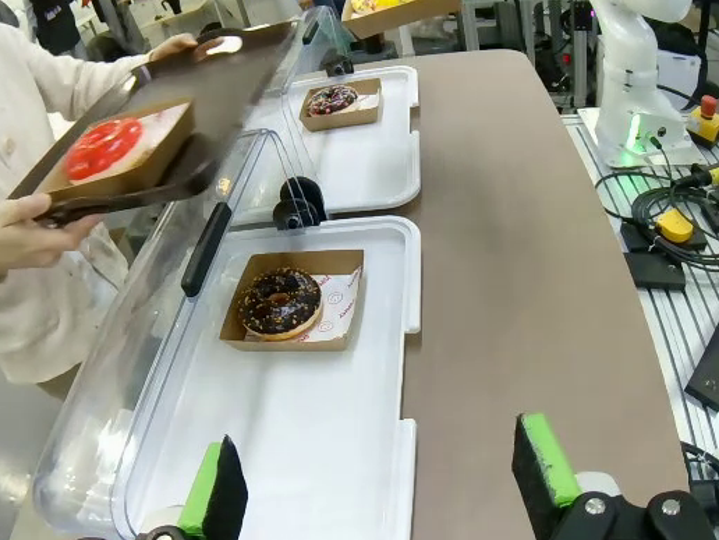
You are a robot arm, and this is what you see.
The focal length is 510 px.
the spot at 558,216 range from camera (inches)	24
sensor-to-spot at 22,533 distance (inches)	49
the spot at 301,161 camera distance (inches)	30
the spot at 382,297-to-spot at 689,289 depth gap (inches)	4
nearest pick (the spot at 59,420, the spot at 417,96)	spot at 59,420
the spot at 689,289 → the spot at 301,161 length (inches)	25
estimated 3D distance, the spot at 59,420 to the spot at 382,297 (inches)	14
